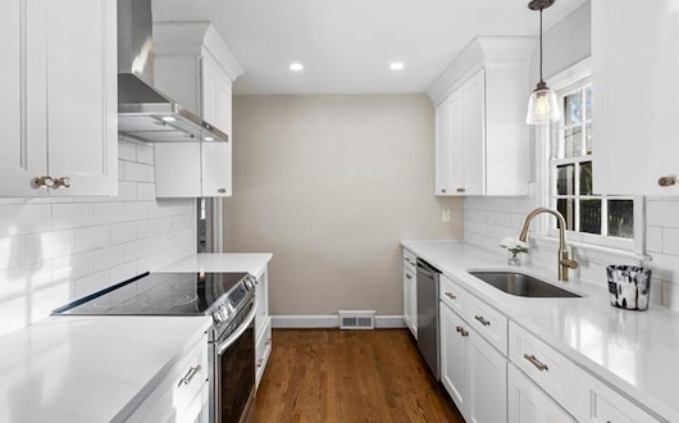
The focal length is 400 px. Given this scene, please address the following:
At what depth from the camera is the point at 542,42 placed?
9.17 ft

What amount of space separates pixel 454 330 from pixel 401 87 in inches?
95.4

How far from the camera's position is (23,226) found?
1436 millimetres

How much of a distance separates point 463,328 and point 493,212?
145 cm

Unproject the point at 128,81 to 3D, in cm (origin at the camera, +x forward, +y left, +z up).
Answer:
(181, 97, 60)

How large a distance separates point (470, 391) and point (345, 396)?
3.03 ft

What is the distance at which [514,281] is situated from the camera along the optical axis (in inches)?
106

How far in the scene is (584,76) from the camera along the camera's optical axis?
241cm

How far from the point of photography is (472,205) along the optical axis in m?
4.02

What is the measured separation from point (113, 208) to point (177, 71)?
3.50 feet

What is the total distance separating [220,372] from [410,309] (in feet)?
8.18

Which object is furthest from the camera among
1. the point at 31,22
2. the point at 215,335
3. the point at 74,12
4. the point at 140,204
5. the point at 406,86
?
the point at 406,86

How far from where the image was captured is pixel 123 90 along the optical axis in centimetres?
184

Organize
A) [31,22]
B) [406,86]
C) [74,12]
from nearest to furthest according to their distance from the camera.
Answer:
[31,22] → [74,12] → [406,86]

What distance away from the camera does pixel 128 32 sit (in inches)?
72.6

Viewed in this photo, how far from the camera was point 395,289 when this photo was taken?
4.24m

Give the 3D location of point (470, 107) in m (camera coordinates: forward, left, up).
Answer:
(3.21, -1.03, 0.82)

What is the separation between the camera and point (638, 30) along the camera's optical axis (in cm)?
145

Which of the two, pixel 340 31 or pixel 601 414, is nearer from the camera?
pixel 601 414

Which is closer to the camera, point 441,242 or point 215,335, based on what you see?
point 215,335

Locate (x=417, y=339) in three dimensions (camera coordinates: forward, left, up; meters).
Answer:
(3.56, -0.67, -1.11)

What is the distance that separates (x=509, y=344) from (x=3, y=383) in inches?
71.0

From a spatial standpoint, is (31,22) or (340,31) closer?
(31,22)
